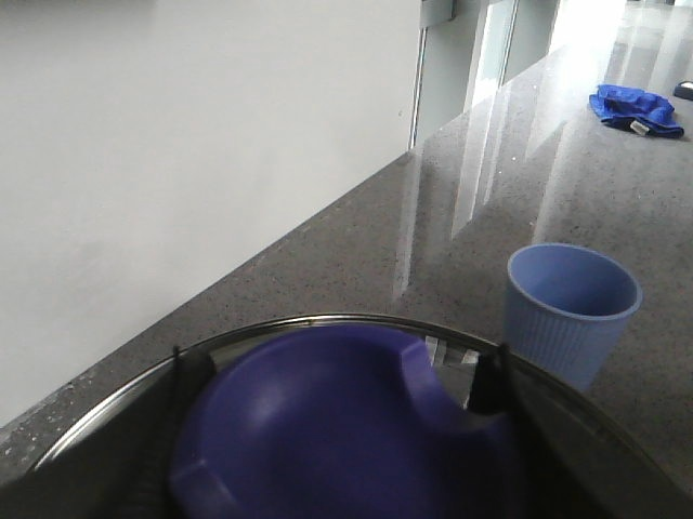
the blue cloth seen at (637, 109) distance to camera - 88.2 centimeters
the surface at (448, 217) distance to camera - 61.3 centimeters
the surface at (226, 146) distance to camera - 44.2 centimeters
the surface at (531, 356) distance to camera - 35.8 centimeters
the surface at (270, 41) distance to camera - 44.5 centimeters
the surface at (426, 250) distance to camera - 55.5 centimeters
